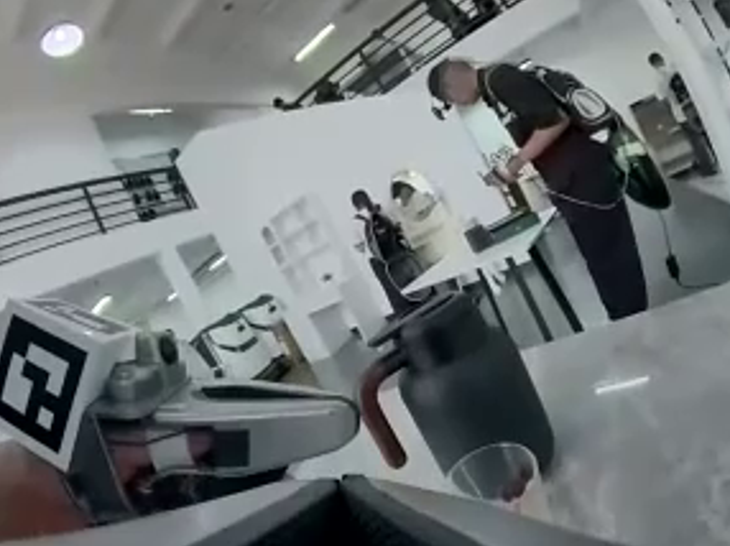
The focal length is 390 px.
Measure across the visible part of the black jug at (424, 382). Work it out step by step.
Real span ≈ 16.9 cm
Opposite edges: (360, 384), (531, 380)
Span in pixels = √((531 − 360)² + (384 − 380)²) = 171 px
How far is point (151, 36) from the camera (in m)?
5.53
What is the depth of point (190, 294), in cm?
519.8
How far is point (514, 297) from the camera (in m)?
3.17
